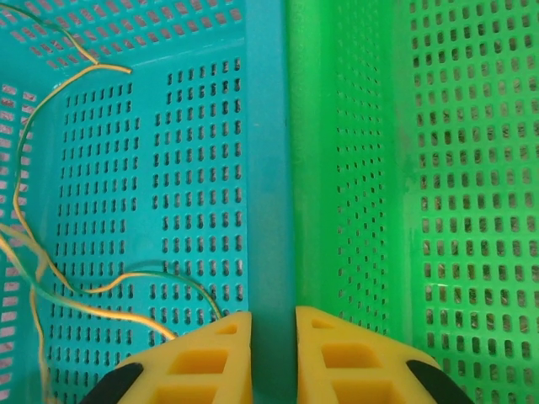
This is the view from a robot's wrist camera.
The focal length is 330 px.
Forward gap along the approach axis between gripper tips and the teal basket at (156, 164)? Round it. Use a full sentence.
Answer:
Projected onto the approach axis, the distance from the fingertips to the teal basket at (156, 164) comes to 15 centimetres.
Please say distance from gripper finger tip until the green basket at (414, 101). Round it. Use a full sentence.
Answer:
The gap between the jaw tips and the green basket at (414, 101) is about 15 centimetres.
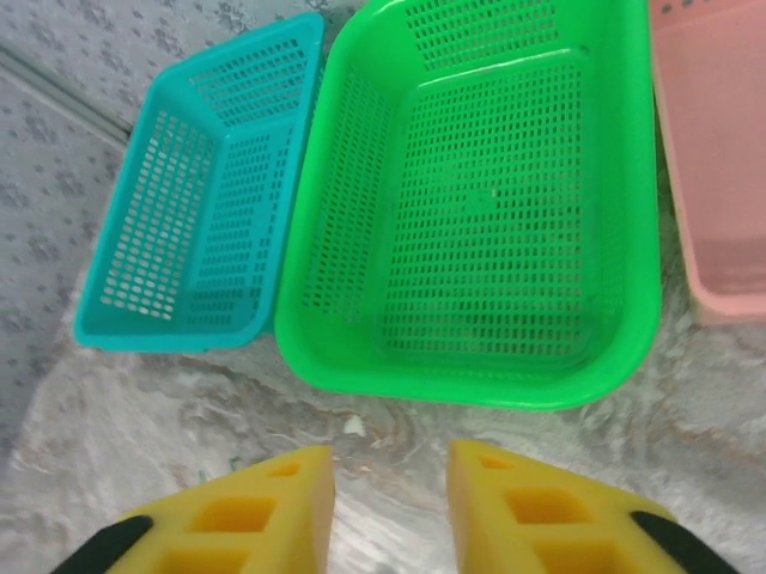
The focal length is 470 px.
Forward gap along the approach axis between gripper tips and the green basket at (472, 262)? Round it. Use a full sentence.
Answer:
Projected onto the approach axis, the distance from the fingertips to the green basket at (472, 262) comes to 31 centimetres.
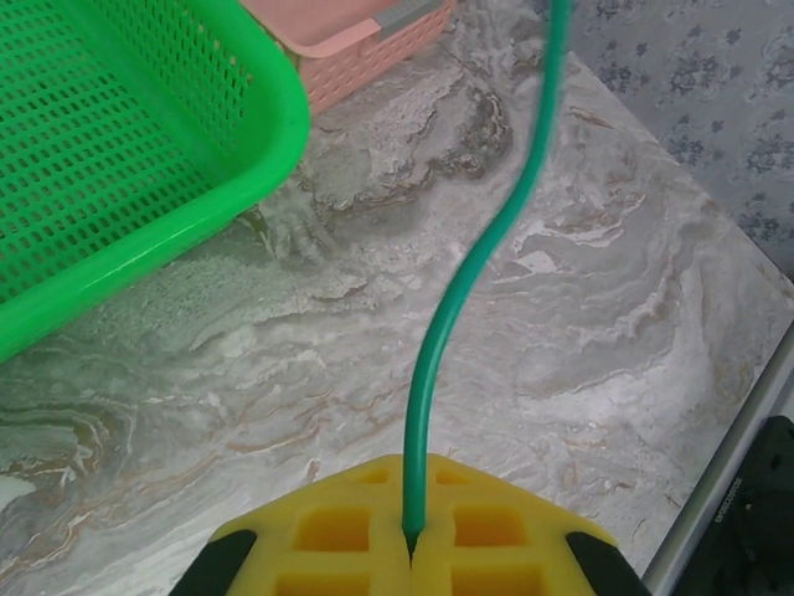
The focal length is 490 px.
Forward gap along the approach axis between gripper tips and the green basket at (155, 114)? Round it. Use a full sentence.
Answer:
Projected onto the approach axis, the distance from the fingertips to the green basket at (155, 114) comes to 28 centimetres.
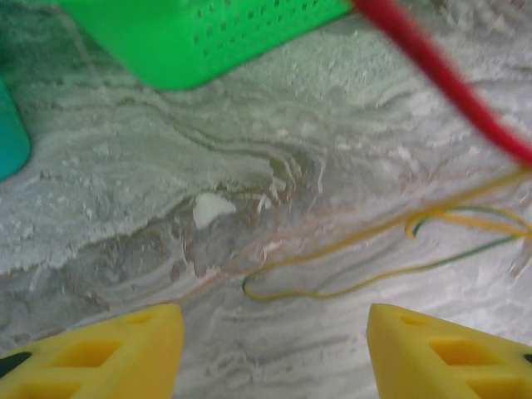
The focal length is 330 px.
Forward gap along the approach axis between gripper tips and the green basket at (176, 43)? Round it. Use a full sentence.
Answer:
Projected onto the approach axis, the distance from the fingertips to the green basket at (176, 43) comes to 10 centimetres.
